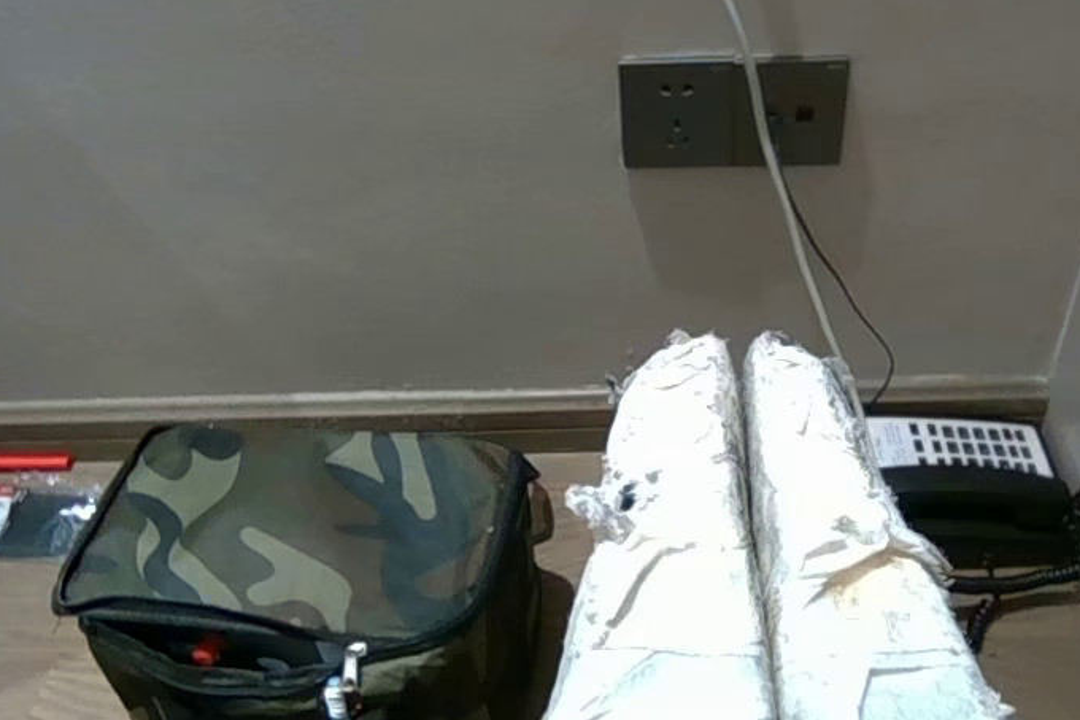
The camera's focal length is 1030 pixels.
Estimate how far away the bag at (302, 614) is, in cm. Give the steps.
Actual span ≈ 34.2 cm
Opposite edges: (52, 602), (535, 626)
Span in the image = sqrt((535 - 52)^2 + (626 - 602)^2) = 484 px
Distance from the camera = focal length * actual span / span in the image = 1030 * 34.2 / 484 = 72.8 cm
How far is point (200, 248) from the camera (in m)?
0.894
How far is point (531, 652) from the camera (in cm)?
85.0
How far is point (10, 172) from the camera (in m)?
0.840
